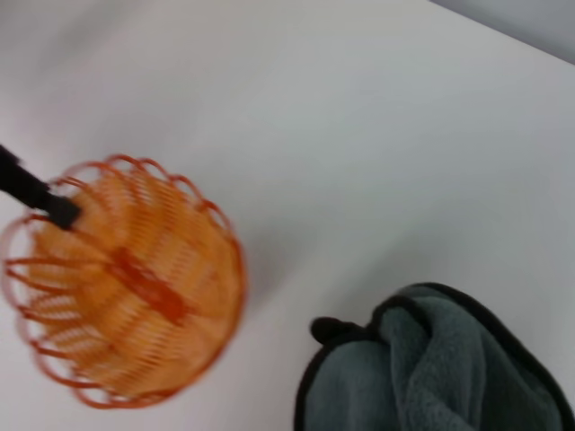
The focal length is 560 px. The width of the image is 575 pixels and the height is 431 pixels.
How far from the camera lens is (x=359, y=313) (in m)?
0.36

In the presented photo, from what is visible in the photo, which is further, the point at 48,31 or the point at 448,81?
the point at 48,31

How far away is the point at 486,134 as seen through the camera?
1.252ft

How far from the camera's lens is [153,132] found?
0.46 meters

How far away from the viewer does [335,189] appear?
1.282ft

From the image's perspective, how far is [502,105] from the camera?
387 mm

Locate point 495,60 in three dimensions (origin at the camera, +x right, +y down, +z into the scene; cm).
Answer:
(15.9, -10.7, 40.1)

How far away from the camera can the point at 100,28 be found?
0.52 meters

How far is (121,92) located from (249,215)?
18.2 cm

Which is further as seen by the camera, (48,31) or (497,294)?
(48,31)

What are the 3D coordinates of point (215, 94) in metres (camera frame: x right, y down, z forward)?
(-0.047, -0.096, 0.460)

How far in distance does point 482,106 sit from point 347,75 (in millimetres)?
100

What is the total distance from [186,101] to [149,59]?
0.201 feet

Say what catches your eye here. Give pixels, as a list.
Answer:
- towel (440, 369)
- basket (127, 296)

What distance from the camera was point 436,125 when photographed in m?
0.39

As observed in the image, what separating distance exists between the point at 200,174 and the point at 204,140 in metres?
0.03

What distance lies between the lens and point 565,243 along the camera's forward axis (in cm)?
34.9

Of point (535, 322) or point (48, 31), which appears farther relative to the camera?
point (48, 31)
